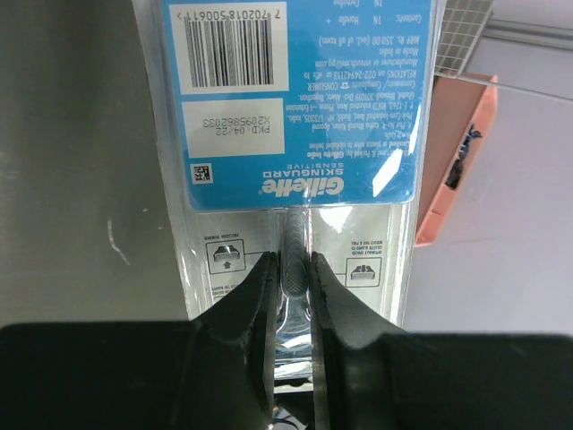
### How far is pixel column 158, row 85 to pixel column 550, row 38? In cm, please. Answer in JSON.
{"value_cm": 85.2}

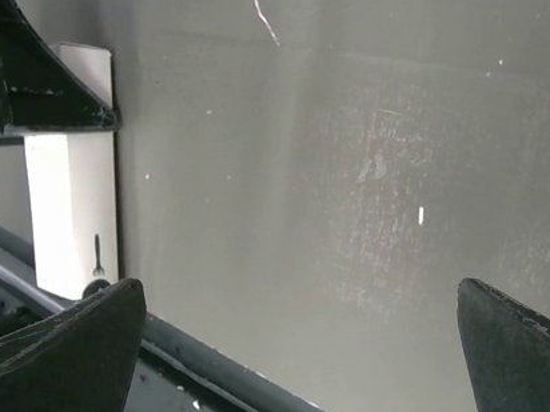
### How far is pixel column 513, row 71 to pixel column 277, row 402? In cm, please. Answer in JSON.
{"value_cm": 22.3}

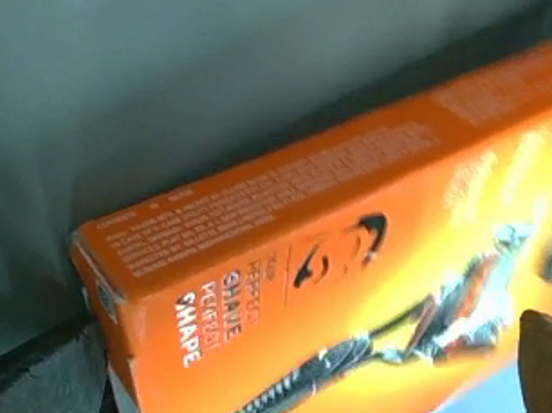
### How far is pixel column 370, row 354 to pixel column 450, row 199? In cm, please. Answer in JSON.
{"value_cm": 4.7}

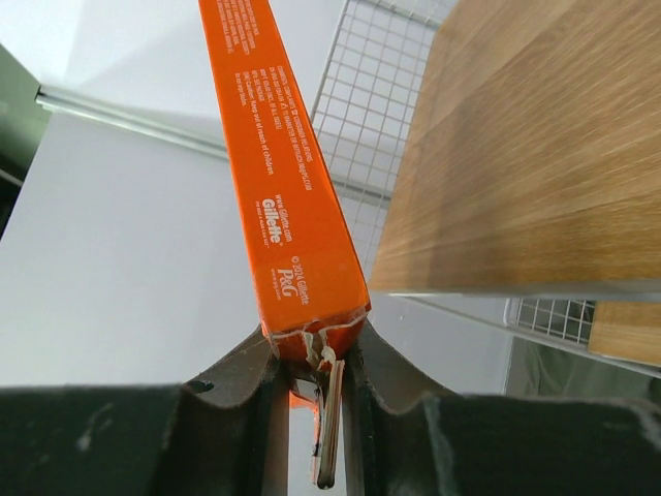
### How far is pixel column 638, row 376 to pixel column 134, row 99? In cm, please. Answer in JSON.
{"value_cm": 77.5}

